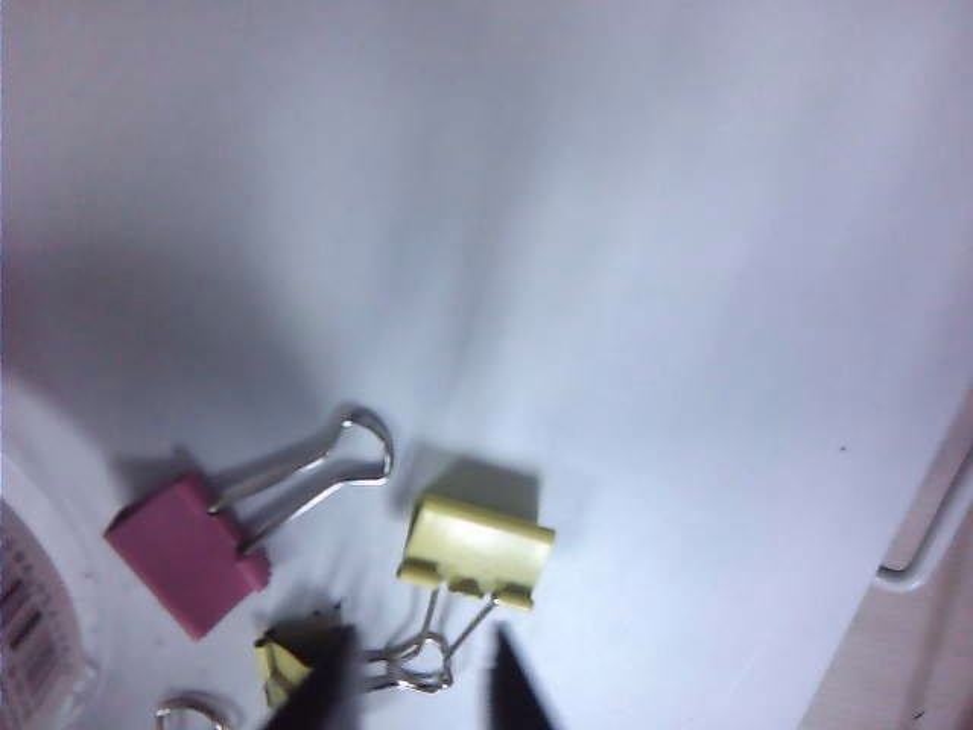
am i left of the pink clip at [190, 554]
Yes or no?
no
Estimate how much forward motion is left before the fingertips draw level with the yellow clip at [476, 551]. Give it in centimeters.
2.8 cm
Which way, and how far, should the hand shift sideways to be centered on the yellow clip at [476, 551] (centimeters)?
right 0.5 cm
